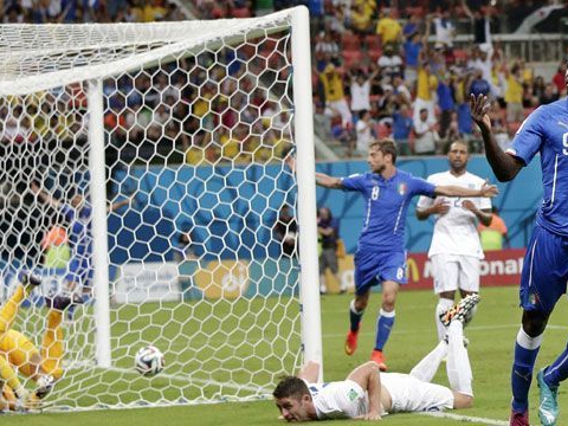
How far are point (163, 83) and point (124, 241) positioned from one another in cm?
442

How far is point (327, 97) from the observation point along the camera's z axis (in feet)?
98.3

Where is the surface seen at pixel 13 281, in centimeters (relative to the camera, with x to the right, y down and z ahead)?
(-273, 69, 1340)

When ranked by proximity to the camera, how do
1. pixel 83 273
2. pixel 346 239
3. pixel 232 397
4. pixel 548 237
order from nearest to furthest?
pixel 548 237 → pixel 232 397 → pixel 83 273 → pixel 346 239

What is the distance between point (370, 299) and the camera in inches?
1012

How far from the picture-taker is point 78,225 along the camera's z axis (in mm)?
15113

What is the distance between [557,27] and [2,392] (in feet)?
83.9

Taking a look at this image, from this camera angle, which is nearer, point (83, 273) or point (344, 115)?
point (83, 273)

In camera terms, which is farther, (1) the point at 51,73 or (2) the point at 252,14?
(2) the point at 252,14

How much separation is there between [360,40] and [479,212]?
1875cm

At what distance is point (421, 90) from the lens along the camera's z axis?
3105cm

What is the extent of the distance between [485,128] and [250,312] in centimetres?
1268

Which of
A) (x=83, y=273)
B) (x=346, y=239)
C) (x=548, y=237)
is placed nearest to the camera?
(x=548, y=237)

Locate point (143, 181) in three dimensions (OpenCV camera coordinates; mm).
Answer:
(-2499, -559, 23632)

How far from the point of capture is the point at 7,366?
1106cm

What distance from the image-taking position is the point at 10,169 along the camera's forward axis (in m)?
15.0

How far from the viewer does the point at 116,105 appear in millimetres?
23028

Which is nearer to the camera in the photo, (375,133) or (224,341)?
(224,341)

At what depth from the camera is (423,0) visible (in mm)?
33359

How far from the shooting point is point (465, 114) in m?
30.8

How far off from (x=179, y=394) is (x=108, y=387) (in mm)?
1095

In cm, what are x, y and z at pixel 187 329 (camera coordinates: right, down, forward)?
(-139, 168, 1905)

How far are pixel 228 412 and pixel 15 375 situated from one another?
6.51 feet
